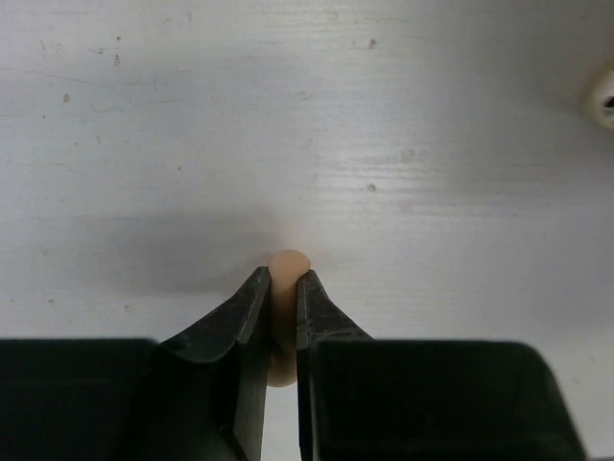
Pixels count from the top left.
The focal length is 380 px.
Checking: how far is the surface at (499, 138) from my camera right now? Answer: The surface at (499, 138) lies at roughly 16.2 cm from the camera.
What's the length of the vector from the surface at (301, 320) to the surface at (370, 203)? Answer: The Euclidean distance from the surface at (301, 320) to the surface at (370, 203) measures 9.0 cm.
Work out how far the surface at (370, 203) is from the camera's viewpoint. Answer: From where the picture was taken, the surface at (370, 203) is about 16.9 cm away.
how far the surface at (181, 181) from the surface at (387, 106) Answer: The 3D distance between the surface at (181, 181) and the surface at (387, 106) comes to 9.0 cm.
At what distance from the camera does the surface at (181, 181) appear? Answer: From where the picture was taken, the surface at (181, 181) is about 15.8 cm away.
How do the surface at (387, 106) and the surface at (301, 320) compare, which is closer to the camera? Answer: Between the surface at (301, 320) and the surface at (387, 106), the nearer to the camera turns out to be the surface at (301, 320).
